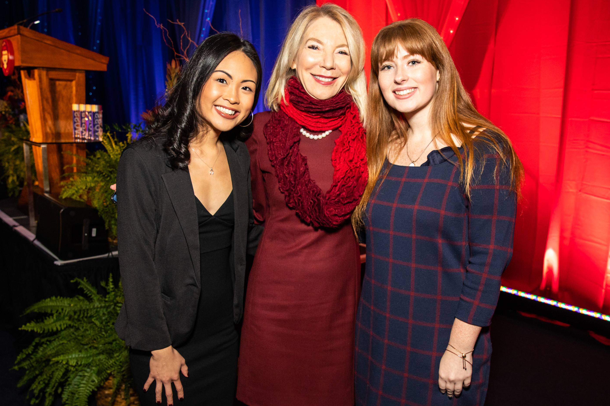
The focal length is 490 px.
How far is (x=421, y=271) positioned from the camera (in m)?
1.38

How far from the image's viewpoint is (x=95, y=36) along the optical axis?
21.1 ft

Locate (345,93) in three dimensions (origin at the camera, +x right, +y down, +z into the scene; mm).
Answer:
(144, -388, 1700)

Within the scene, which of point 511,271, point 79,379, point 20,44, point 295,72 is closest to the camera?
point 295,72

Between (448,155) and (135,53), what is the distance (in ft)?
18.6

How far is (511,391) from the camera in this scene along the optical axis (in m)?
2.70

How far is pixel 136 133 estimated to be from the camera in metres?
3.43

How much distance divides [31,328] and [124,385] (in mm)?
569

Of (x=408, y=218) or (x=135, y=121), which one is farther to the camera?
(x=135, y=121)

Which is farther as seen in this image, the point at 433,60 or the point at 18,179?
the point at 18,179

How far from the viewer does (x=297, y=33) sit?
1701 millimetres

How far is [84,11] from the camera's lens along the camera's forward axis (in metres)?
6.80

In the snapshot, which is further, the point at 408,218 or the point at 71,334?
the point at 71,334

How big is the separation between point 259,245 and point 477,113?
2.78ft

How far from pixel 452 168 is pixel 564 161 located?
232 cm

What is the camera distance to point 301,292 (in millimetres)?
1613

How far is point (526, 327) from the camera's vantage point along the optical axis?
11.3 feet

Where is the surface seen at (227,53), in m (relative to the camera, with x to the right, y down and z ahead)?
(-0.23, -0.45, 1.47)

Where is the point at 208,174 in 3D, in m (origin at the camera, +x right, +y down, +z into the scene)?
(-0.30, -0.09, 1.56)

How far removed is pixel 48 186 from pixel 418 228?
277 centimetres

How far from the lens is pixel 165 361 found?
149cm

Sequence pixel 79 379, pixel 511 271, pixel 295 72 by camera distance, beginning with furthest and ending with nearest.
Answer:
1. pixel 511 271
2. pixel 79 379
3. pixel 295 72

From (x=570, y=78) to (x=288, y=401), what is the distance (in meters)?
2.73
